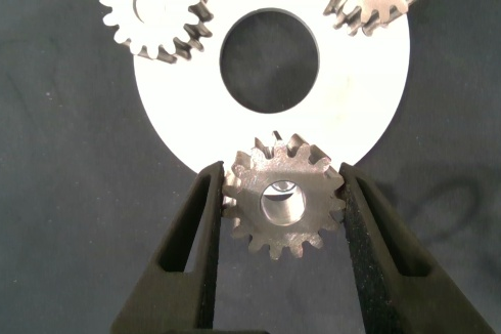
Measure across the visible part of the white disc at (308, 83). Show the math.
Actual size ≈ 13.7 cm
Endpoints: (139, 87), (404, 81)
Size in the image = √((404 − 139)² + (87 − 81)²) = 265 px
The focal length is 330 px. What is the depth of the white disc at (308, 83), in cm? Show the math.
Depth = focal length × actual size ÷ size in the image = 330 × 13.7 ÷ 265 = 17.1 cm
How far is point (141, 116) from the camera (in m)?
0.18
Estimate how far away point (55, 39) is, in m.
0.17
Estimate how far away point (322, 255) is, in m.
0.20
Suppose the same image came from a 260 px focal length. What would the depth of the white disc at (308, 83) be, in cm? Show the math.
Depth = focal length × actual size ÷ size in the image = 260 × 13.7 ÷ 265 = 13.4 cm
